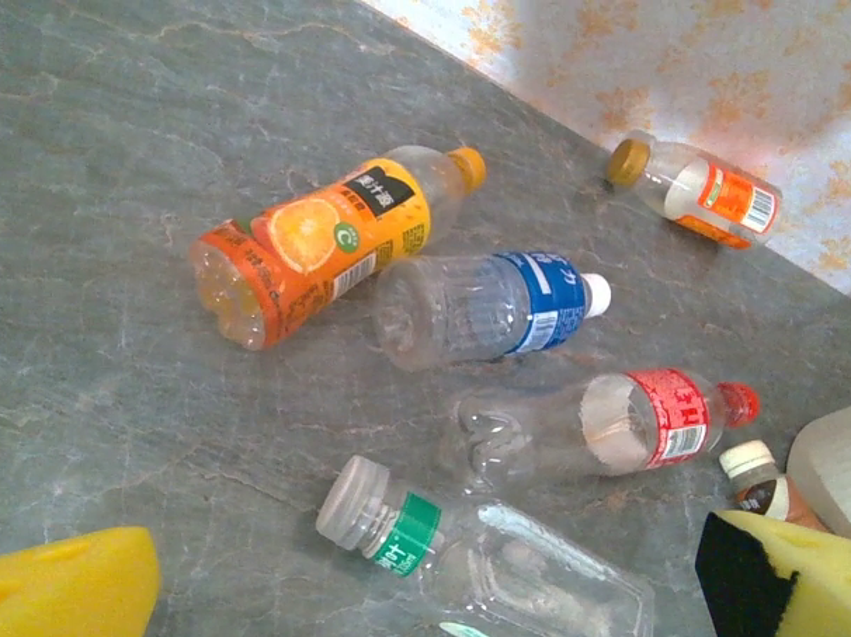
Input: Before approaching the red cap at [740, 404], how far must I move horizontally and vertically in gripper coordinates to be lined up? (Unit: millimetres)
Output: right by 218 millimetres, down by 135 millimetres
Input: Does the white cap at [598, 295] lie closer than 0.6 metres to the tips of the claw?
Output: yes
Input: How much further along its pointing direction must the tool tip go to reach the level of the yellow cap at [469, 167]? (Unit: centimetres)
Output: ~31.3 centimetres
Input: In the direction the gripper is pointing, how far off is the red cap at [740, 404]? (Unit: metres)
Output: ~0.256 metres
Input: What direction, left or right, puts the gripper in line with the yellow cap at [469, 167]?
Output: right
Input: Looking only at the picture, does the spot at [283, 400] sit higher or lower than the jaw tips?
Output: higher
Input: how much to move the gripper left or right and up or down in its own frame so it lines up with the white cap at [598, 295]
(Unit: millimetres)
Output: right by 115 millimetres, down by 62 millimetres
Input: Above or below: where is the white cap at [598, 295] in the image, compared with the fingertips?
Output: above
